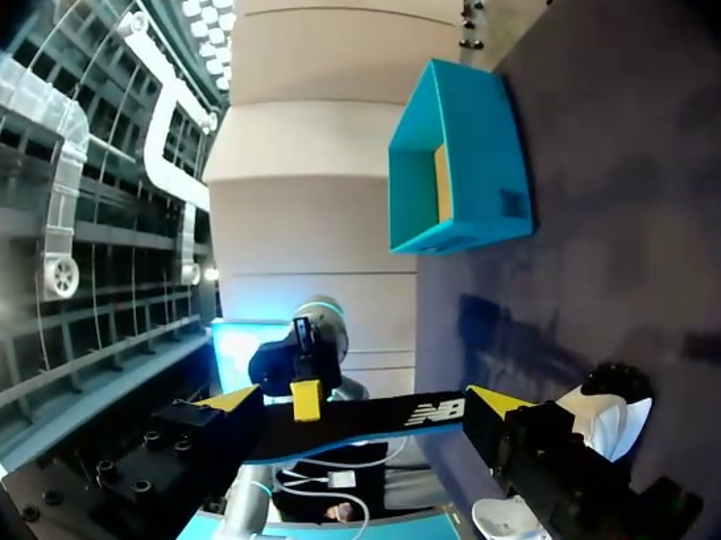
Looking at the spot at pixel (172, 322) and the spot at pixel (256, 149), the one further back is the spot at pixel (172, 322).
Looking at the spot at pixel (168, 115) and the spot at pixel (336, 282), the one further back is the spot at pixel (168, 115).
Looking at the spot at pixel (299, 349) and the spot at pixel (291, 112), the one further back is the spot at pixel (291, 112).
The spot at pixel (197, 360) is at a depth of 5.8 m.
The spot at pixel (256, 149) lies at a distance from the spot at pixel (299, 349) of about 1.7 m.
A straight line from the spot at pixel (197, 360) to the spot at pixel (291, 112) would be 6.4 m long.
